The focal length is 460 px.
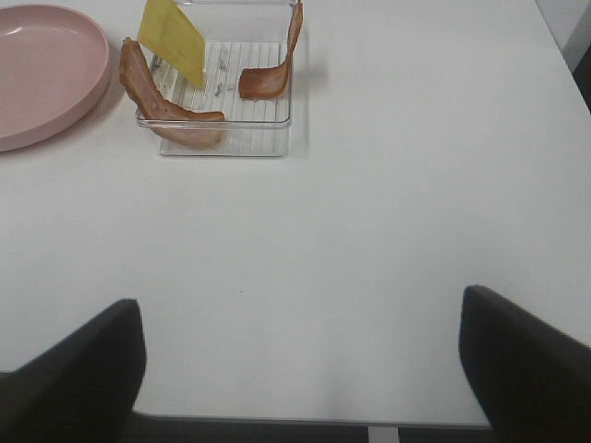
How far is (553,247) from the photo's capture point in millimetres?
376

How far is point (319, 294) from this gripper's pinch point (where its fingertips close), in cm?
23.5

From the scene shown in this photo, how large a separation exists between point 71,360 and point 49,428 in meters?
0.01

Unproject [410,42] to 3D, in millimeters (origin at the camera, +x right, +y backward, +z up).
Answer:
(130, -524, 181)

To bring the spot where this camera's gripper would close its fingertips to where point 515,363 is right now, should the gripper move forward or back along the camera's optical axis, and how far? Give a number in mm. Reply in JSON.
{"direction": "back", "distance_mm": 26}

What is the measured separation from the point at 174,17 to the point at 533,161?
37.5 centimetres

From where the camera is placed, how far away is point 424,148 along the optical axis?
17.18 inches

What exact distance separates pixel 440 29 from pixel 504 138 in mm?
171

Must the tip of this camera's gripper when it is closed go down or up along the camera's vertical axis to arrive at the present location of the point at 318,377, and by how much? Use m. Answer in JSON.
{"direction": "down", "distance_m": 0.088}

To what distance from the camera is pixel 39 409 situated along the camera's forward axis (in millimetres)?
74

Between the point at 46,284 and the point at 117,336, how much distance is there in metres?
0.30

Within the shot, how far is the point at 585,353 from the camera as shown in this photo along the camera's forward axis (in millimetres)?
83

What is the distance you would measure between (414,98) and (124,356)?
0.43m

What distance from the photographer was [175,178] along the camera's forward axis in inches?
16.30

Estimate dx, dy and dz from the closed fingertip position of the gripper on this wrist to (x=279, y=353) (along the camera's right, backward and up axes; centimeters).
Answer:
(-1.1, -20.6, -7.4)

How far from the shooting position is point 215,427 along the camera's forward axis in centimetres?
30.1

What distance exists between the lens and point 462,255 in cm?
37.1

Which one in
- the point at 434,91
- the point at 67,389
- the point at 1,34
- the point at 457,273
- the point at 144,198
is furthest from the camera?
the point at 1,34

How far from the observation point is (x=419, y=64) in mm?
504

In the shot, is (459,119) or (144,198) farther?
(459,119)

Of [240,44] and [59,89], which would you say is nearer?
[59,89]

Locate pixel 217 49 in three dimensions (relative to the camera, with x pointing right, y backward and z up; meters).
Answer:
(-0.087, -0.517, 0.172)

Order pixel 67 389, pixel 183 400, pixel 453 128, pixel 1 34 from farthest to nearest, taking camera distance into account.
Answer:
pixel 1 34, pixel 453 128, pixel 183 400, pixel 67 389

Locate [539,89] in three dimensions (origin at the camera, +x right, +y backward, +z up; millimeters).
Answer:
(252, -481, 117)

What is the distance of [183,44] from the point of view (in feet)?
1.54

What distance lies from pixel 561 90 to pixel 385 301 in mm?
310

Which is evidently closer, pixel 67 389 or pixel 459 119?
pixel 67 389
